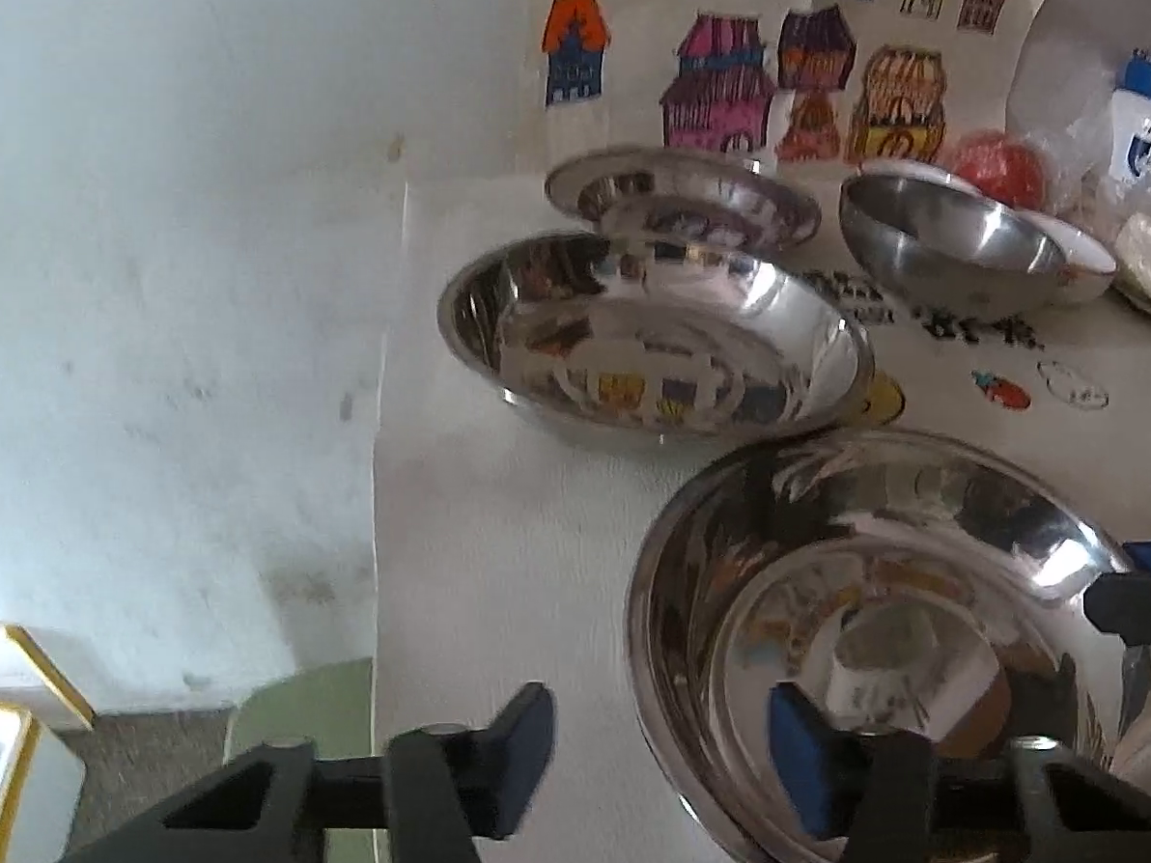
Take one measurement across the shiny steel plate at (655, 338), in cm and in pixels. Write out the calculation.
Real size ≈ 15.9 cm
Opposite edges: (438, 310), (872, 368)
Size in pixels = sqrt((872 - 438)^2 + (368 - 310)^2) = 438 px
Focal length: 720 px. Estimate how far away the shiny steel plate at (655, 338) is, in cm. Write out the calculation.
Depth = focal length * real size / size in pixels = 720 * 15.9 / 438 = 26.1 cm
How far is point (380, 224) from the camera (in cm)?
44.3
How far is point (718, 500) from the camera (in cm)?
19.7
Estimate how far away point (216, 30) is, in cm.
30.7
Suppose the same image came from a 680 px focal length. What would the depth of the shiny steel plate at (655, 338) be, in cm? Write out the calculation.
Depth = focal length * real size / size in pixels = 680 * 15.9 / 438 = 24.7 cm
